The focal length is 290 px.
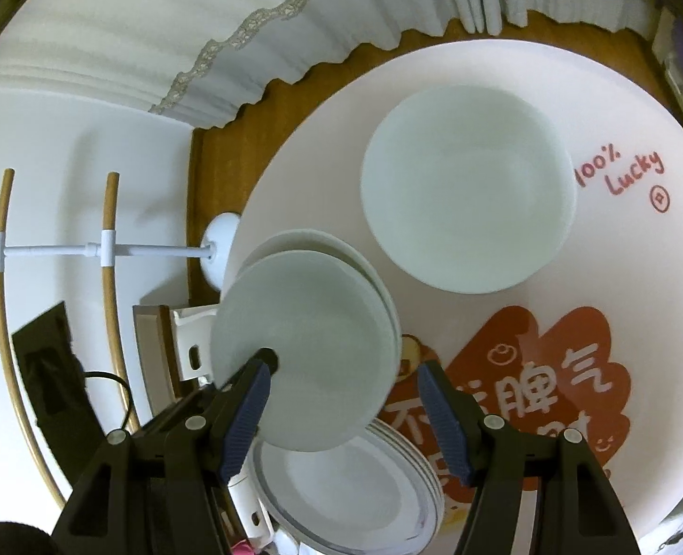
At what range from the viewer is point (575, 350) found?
0.148 meters

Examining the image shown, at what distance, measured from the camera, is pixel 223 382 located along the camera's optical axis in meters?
0.151

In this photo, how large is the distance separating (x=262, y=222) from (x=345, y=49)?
1.080m

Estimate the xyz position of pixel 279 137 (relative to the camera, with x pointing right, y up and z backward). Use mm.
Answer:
(-275, 629, -1165)

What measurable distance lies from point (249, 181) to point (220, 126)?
0.425m

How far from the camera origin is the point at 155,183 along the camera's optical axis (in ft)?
4.013

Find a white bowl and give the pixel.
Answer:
(469, 187)

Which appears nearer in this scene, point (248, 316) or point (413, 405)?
point (248, 316)

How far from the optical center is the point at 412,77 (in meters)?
0.197

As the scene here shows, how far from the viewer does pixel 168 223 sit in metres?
1.302

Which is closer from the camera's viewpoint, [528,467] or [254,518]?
[528,467]

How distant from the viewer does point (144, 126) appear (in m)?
1.108

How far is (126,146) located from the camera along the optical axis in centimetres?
103.7

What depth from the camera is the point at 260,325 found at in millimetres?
149

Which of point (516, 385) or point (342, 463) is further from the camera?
point (342, 463)

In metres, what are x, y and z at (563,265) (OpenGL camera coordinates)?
(0.151, 0.011, -0.154)

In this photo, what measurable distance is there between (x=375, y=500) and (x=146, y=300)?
135.6 cm

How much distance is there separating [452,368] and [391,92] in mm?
229
